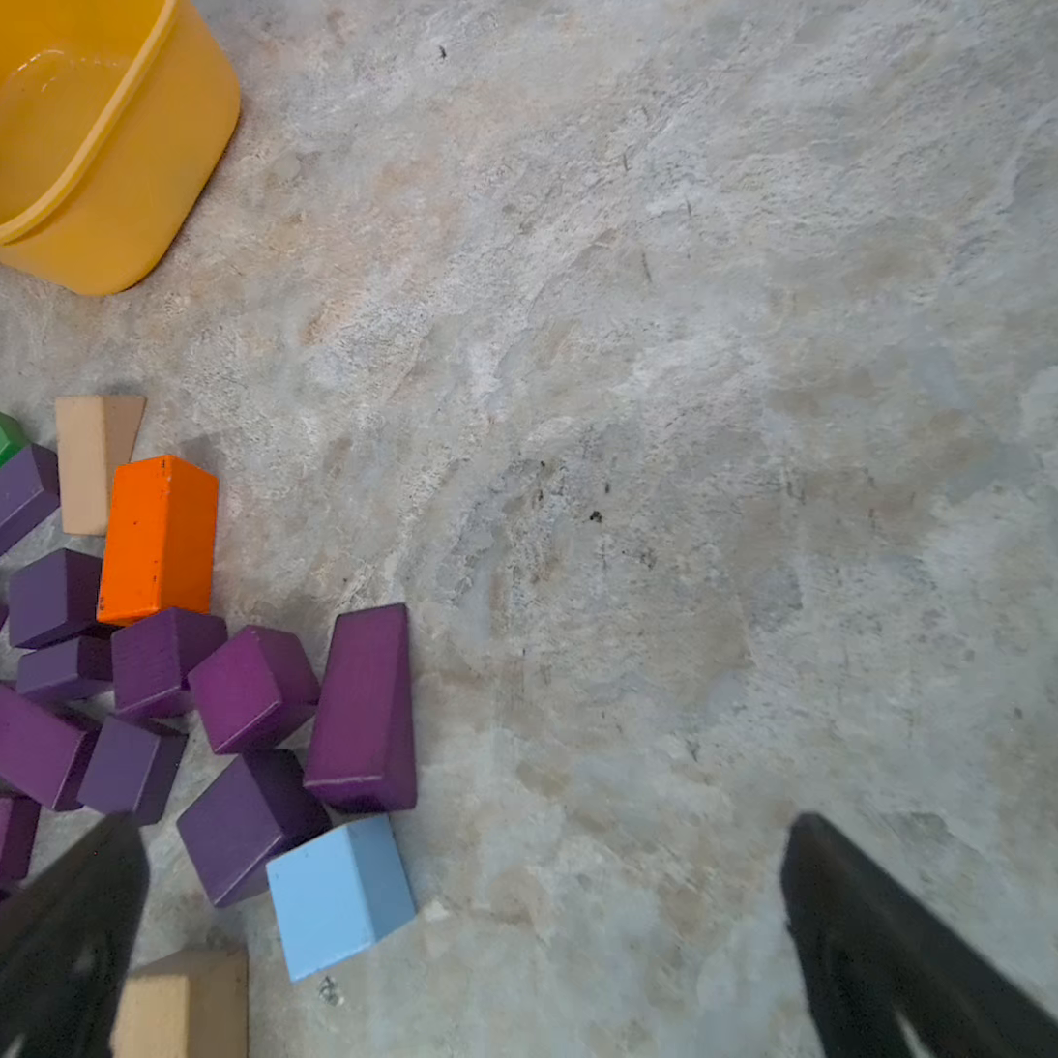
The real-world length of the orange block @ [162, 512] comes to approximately 2.5 inches.
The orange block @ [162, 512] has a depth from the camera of 11.1 inches.
